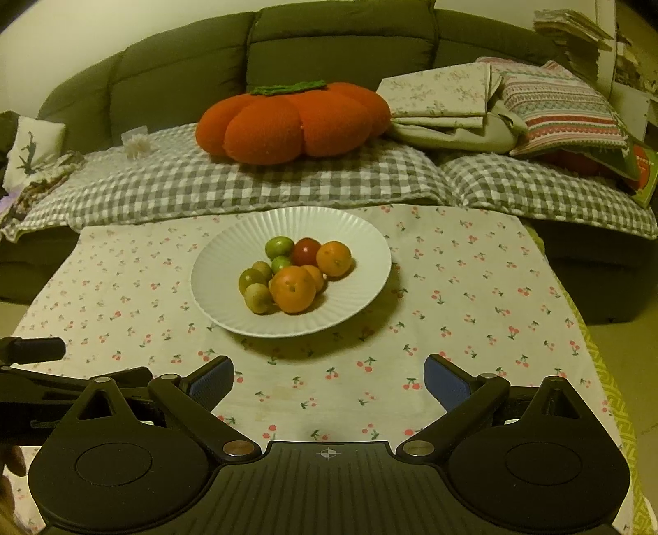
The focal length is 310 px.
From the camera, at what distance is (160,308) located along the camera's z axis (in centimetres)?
32.1

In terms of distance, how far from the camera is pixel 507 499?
37 millimetres

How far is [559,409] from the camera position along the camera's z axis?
2.62 inches

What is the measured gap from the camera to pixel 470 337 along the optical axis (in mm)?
273

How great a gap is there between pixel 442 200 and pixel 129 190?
0.55m

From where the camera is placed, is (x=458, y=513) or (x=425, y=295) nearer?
(x=458, y=513)

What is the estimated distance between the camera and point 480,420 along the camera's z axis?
0.07 m

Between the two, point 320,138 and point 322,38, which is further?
point 322,38

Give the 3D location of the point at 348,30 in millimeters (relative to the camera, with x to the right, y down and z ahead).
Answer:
(56, -758, 681)

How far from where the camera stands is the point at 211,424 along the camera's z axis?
0.06m

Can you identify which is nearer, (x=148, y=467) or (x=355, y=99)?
(x=148, y=467)

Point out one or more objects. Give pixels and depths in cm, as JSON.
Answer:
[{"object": "grey checked blanket", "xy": [288, 181], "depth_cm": 45.8}, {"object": "cherry-print tablecloth", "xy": [473, 296], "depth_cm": 31.1}, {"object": "striped pillow", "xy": [564, 111], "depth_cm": 40.9}, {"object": "white ribbed plate", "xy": [230, 305], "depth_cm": 28.8}, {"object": "orange pumpkin cushion", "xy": [292, 124], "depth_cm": 40.9}]

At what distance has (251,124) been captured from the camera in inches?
16.04

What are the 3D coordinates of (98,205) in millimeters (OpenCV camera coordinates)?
(-459, -158, 466)

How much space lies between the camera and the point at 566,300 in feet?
0.93

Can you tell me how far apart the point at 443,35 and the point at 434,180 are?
0.65 meters

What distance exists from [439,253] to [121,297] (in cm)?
42.0

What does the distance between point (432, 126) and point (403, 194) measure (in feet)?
0.79
